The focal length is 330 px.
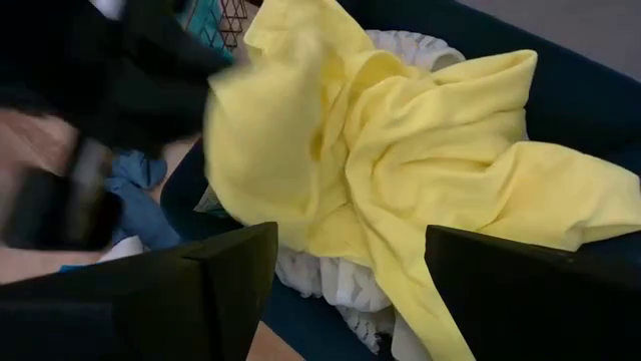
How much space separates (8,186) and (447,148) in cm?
56.3

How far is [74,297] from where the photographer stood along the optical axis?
0.124 feet

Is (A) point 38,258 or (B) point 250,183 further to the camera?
(A) point 38,258

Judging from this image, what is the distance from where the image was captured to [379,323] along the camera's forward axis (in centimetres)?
25.8

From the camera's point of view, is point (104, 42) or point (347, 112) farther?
point (347, 112)

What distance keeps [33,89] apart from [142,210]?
263 millimetres

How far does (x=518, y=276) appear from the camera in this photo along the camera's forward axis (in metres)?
0.068

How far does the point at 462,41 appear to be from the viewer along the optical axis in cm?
28.9

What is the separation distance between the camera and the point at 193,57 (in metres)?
0.167

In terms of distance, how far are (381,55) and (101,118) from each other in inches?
7.18

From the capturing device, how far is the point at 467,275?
85 mm

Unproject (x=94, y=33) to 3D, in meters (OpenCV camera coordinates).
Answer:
(-0.107, -0.071, 0.152)

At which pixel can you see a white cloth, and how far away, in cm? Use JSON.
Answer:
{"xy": [336, 281], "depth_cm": 25.2}

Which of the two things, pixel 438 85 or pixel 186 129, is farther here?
pixel 438 85

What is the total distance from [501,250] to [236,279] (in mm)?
60

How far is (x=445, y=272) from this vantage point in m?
0.095

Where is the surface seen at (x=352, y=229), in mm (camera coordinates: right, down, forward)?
(24, 35, 245)

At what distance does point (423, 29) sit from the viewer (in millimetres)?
303
